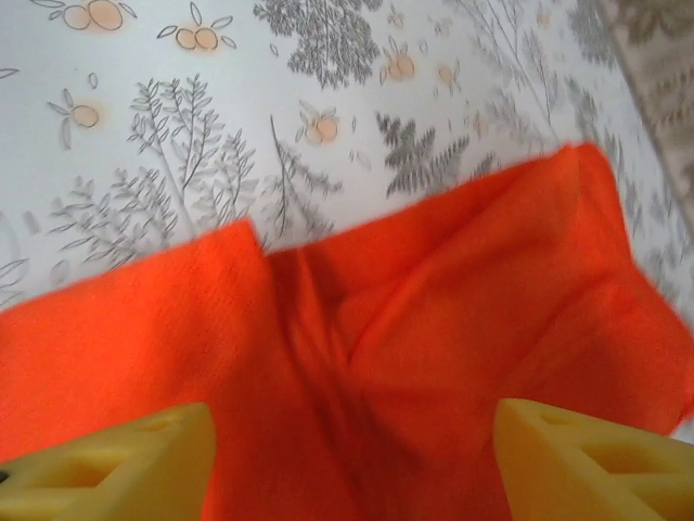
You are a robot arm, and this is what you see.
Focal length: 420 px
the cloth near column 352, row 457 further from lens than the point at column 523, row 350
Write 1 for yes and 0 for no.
0
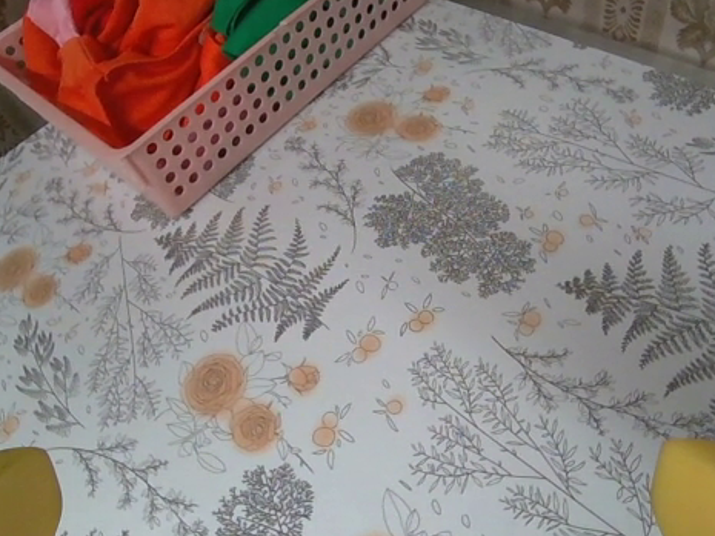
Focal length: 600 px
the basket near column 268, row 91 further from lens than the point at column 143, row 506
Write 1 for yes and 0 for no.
1
